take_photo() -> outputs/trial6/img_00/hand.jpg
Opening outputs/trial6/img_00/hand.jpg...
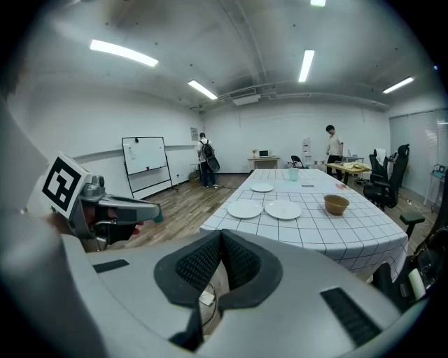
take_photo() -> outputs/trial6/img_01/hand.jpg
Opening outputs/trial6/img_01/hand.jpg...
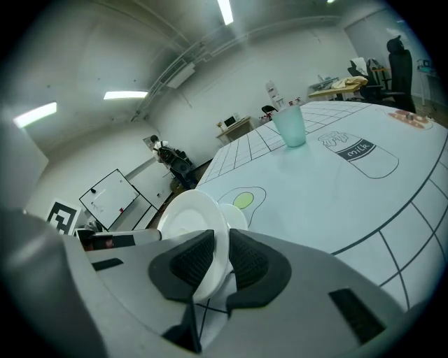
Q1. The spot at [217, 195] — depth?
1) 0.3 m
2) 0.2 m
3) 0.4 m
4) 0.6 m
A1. 1) 0.3 m

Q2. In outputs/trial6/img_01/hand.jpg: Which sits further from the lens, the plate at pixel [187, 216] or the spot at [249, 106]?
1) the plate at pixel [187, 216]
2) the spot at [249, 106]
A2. 2) the spot at [249, 106]

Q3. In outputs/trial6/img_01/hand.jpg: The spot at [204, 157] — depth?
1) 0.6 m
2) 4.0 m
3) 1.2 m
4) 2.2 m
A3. 2) 4.0 m

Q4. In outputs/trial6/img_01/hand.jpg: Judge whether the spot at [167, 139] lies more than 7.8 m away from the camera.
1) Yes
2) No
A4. 2) No

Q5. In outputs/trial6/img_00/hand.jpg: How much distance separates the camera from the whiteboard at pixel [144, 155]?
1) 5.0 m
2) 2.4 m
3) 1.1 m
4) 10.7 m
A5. 2) 2.4 m

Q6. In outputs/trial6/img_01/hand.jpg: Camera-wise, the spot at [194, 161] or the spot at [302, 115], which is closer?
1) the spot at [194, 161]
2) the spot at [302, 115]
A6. 2) the spot at [302, 115]

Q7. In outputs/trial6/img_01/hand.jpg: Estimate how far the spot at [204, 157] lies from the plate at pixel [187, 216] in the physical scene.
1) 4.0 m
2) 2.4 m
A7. 1) 4.0 m

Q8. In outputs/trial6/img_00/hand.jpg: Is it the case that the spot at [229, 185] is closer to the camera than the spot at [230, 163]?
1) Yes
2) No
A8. 1) Yes

